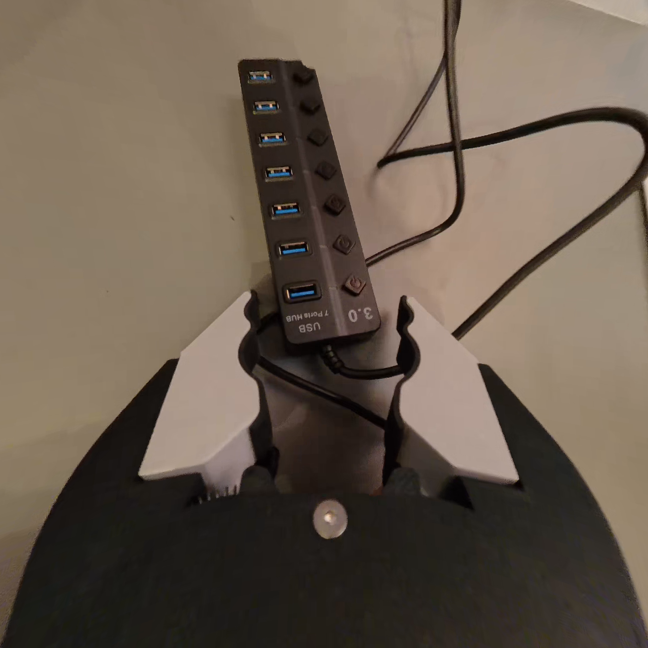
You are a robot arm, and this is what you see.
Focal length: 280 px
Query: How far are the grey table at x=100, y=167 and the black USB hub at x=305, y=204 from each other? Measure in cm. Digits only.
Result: 12.1
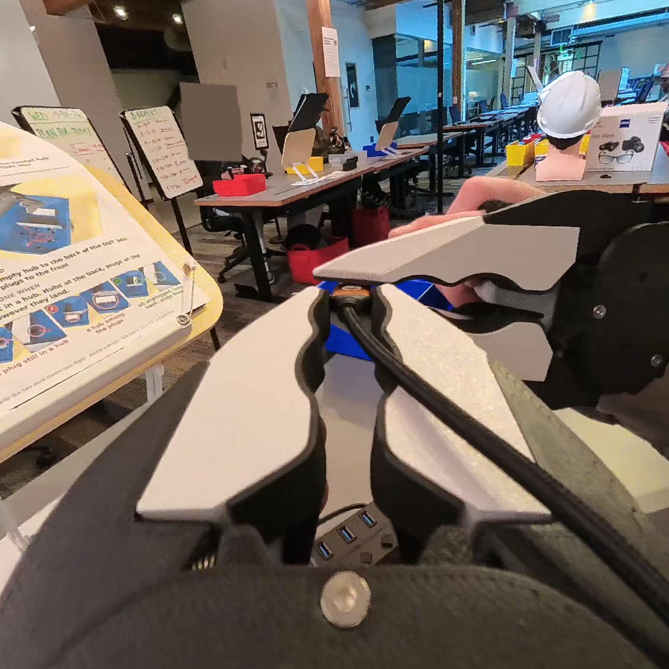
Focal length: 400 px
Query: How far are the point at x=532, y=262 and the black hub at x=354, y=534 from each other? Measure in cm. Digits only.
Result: 26.7
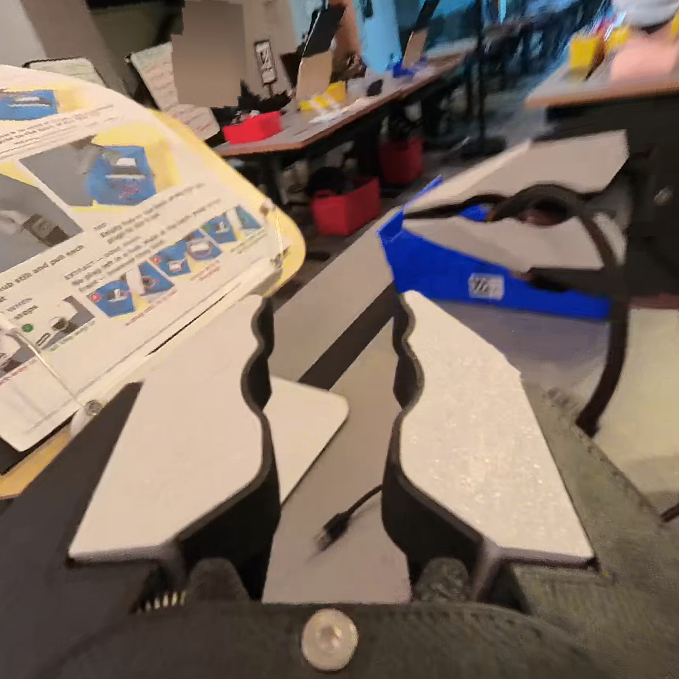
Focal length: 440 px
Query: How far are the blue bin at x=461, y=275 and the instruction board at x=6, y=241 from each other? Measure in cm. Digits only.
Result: 46.4
